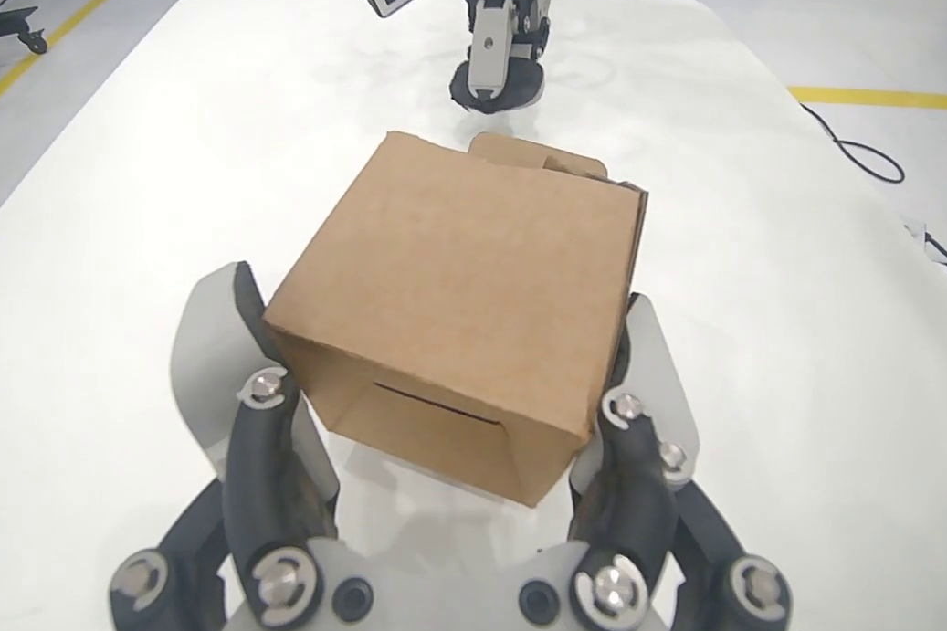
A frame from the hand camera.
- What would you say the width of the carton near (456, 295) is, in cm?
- I'd estimate 7.8 centimetres.
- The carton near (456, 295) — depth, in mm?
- Its depth is about 103 millimetres.
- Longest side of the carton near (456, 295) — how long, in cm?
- close to 11.0 centimetres
